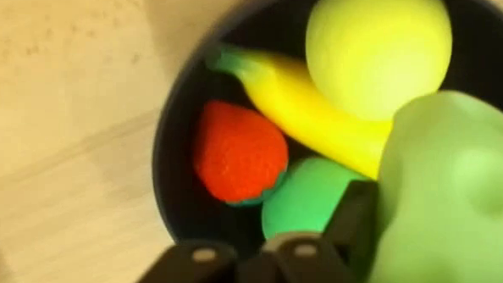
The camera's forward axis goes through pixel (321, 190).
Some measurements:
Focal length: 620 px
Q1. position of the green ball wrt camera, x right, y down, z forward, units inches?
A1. (-0.2, 0.1, 11.7)

